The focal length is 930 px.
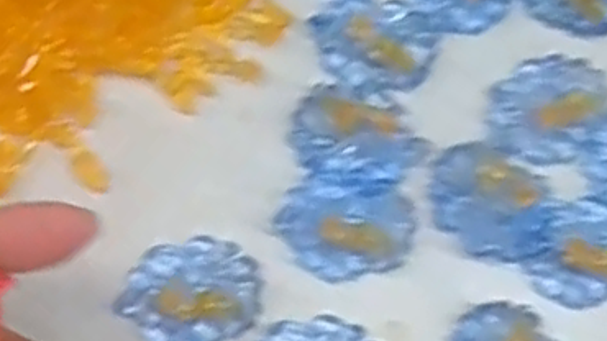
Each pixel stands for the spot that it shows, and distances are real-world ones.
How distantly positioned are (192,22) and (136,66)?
0.022 metres

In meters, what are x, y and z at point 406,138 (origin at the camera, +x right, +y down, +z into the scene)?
(0.030, -0.009, 0.274)

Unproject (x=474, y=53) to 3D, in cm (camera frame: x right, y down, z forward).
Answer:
(5.2, -3.6, 28.8)

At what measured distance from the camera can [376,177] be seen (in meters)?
0.271

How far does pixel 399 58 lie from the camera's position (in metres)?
0.281

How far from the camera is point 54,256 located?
0.652 feet

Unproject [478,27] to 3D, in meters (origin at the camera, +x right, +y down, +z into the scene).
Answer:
(0.053, -0.044, 0.290)

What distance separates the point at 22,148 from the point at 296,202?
0.261 feet

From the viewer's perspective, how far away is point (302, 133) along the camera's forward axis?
0.893ft

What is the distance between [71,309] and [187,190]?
0.046 metres

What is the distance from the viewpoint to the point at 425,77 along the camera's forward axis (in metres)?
0.280

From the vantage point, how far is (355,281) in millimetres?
267

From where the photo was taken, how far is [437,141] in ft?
0.905

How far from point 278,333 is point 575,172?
99 millimetres

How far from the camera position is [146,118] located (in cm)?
27.3

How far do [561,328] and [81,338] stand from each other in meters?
0.133

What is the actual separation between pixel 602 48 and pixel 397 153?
0.073m

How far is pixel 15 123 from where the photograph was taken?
0.858 ft
